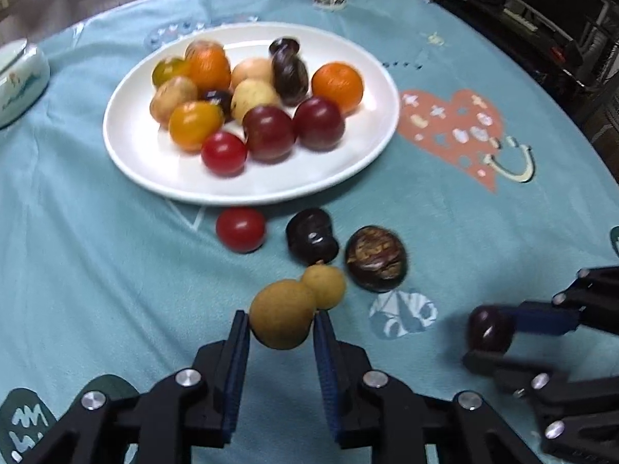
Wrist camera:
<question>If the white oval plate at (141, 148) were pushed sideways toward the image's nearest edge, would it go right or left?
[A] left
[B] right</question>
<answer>[A] left</answer>
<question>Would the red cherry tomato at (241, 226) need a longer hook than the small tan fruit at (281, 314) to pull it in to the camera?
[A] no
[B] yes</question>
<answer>[B] yes</answer>
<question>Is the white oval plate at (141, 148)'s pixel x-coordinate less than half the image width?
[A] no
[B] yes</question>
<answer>[B] yes</answer>
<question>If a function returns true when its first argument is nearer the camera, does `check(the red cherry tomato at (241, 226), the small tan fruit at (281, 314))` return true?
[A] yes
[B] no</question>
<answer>[B] no</answer>
